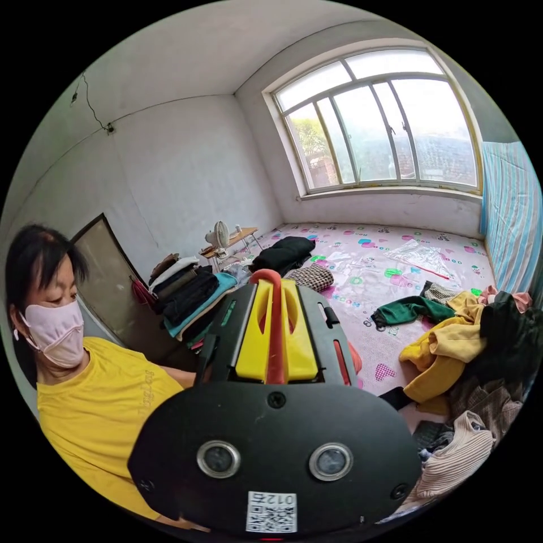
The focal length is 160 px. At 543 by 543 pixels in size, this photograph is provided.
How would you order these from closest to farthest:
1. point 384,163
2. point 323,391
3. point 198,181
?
point 323,391 → point 384,163 → point 198,181

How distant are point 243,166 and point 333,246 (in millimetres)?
2168

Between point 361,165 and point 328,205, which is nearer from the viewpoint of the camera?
point 361,165

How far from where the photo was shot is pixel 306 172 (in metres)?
2.502

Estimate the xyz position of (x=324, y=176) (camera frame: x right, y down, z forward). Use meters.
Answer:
(0.915, -1.736, 2.360)

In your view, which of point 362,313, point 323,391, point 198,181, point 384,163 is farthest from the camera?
point 198,181

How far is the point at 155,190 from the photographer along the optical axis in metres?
1.712

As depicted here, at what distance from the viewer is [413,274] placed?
103.4 cm

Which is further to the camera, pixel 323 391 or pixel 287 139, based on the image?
pixel 287 139

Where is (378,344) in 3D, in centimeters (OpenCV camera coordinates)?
(62.3, 40.1, 74.9)

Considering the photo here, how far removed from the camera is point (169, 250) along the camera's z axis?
209.1 cm

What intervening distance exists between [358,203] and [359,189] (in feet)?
0.669

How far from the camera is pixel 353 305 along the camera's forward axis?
105.5cm

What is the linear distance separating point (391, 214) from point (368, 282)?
4.483ft

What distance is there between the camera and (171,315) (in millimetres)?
842

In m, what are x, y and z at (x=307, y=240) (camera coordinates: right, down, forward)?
(0.440, -0.430, 1.876)

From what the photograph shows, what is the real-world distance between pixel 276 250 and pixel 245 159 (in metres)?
2.050

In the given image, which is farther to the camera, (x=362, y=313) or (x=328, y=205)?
(x=328, y=205)

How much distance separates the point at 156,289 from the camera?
3.591 ft

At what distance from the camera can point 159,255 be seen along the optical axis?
200.7 centimetres

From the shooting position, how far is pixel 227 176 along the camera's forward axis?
2.356 metres

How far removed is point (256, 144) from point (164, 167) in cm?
180.4

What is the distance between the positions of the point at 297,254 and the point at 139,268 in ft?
7.307
